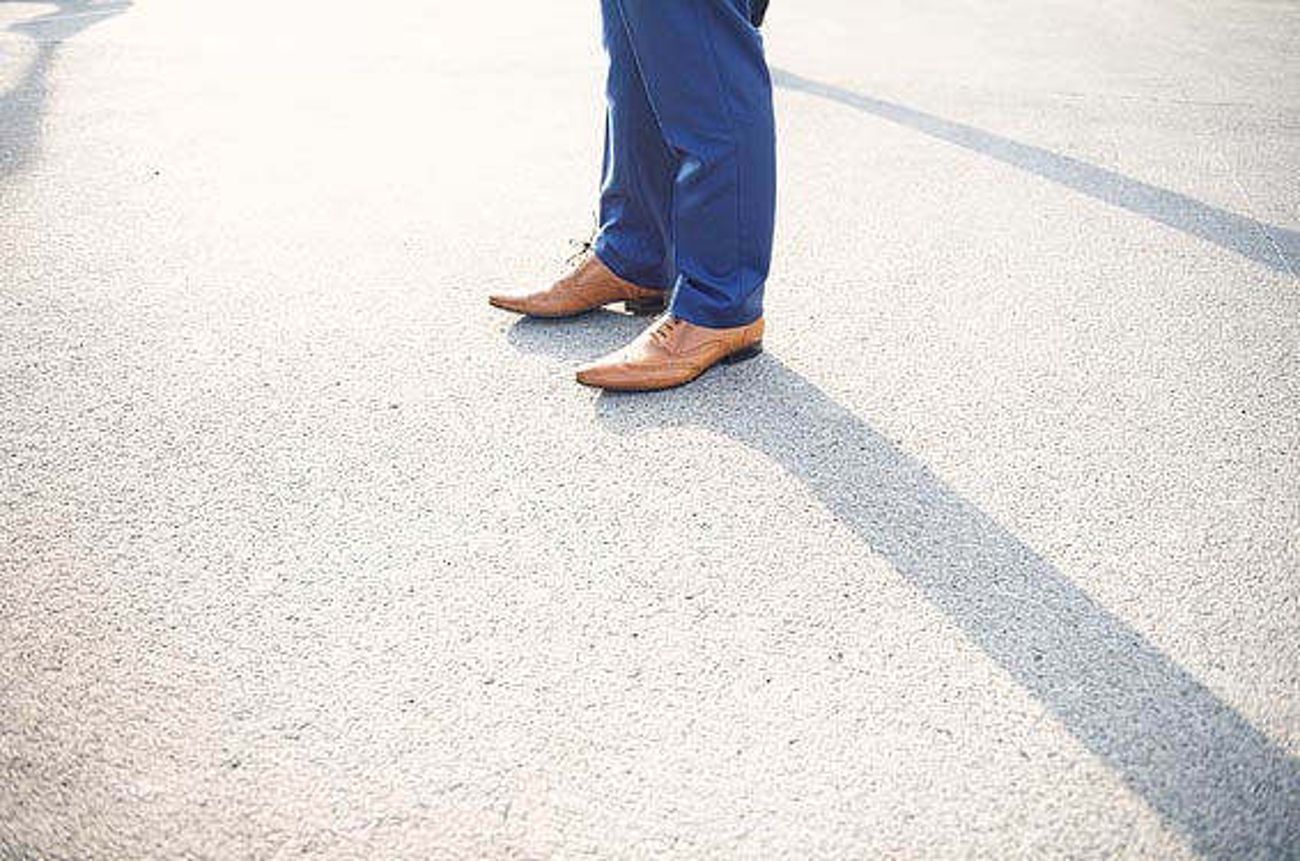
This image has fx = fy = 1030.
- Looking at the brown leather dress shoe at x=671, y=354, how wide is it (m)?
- It's about 0.11 metres across.
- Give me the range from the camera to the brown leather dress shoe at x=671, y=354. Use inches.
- That's 62 inches.
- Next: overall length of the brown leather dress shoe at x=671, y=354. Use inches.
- Roughly 11 inches at its longest.
